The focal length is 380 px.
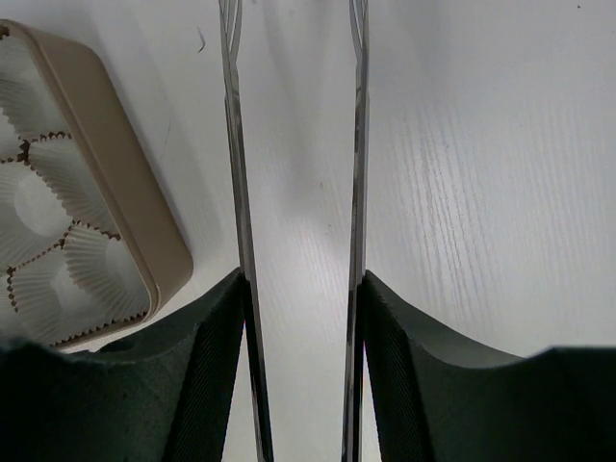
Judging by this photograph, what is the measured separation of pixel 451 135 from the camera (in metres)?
0.240

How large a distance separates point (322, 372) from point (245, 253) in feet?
0.367

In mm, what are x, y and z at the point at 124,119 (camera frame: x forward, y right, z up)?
(248, -123, 73)

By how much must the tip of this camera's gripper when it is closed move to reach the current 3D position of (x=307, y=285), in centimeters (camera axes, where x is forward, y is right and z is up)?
(12.6, 0.1, -2.2)

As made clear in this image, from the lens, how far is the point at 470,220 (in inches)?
9.98

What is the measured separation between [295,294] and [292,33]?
17.5 centimetres

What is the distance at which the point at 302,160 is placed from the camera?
0.825ft

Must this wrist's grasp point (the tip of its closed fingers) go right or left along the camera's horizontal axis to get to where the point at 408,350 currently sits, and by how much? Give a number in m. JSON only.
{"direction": "right", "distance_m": 0.024}

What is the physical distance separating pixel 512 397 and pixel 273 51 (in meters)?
0.236

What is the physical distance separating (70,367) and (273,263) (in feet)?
0.761

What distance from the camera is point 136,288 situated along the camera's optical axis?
0.275 m

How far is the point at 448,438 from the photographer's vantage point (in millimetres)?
63

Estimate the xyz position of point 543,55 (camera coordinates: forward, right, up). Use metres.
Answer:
(0.223, 0.140, 0.105)

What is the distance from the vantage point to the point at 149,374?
0.058 m

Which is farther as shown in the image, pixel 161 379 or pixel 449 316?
pixel 449 316

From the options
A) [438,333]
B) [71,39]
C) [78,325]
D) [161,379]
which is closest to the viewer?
[161,379]

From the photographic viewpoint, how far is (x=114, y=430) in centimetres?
5.4

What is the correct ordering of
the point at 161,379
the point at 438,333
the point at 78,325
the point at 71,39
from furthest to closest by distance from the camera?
the point at 78,325 → the point at 71,39 → the point at 438,333 → the point at 161,379

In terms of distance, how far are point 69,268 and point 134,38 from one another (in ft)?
0.511

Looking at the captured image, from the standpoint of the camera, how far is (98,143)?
8.48 inches

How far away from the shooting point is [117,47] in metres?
0.241

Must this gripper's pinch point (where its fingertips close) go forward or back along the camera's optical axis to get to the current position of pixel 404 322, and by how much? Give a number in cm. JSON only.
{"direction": "back", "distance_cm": 5.4}

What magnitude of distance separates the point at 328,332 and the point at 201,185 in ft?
0.468

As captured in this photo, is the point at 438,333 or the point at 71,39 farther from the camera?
the point at 71,39

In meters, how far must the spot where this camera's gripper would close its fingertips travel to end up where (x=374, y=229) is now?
0.122

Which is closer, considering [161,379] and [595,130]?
[161,379]

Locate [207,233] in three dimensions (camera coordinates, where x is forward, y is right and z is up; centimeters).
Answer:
(27.1, -7.3, -0.2)
